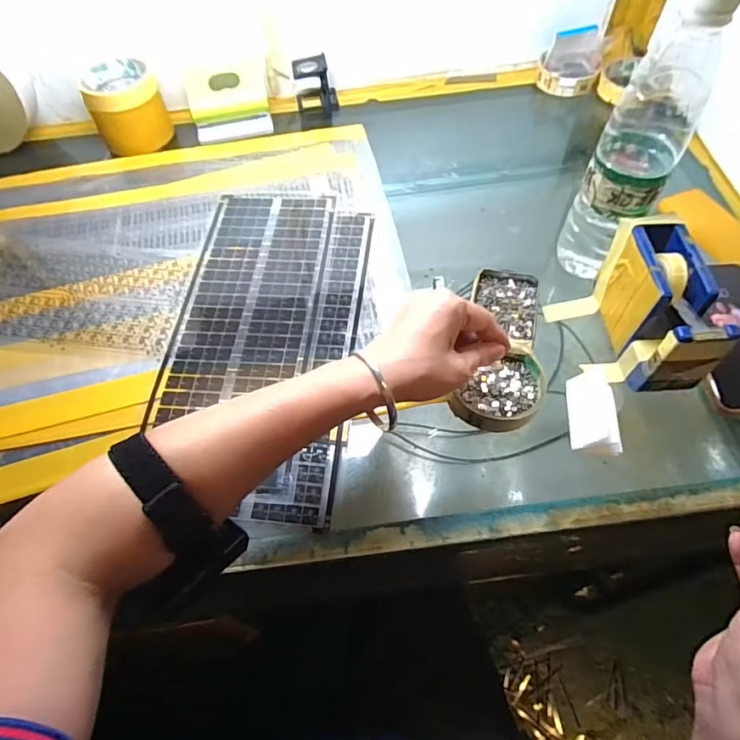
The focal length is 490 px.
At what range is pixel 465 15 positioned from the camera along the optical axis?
2.423 feet

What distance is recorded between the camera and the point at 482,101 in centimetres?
77.9

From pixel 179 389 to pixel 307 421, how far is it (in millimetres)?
202

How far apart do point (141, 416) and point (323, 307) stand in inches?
7.83

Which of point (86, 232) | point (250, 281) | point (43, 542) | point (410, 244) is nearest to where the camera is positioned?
point (43, 542)

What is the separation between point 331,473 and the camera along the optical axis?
0.391 m

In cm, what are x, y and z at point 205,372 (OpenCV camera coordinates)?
(-15.3, 0.4, 44.8)

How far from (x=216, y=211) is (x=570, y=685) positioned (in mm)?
1108

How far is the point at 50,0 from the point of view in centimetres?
65.1

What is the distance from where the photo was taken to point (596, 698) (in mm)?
949

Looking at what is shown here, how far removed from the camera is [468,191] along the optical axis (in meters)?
0.876

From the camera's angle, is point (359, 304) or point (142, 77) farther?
point (142, 77)

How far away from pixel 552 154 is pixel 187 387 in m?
0.693

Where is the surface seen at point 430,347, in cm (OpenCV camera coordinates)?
(3.9, -1.3, 32.0)

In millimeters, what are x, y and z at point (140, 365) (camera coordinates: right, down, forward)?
(-217, -3, 454)

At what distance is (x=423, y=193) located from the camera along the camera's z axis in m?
0.871

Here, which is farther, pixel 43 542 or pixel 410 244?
pixel 410 244

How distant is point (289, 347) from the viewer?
1.512 ft

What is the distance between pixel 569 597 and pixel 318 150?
1.011m

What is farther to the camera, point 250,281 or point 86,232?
point 86,232

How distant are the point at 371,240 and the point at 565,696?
1.005 meters

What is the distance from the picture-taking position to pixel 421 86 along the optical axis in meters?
0.738

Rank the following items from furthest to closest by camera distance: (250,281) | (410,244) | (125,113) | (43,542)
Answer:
(410,244), (125,113), (250,281), (43,542)
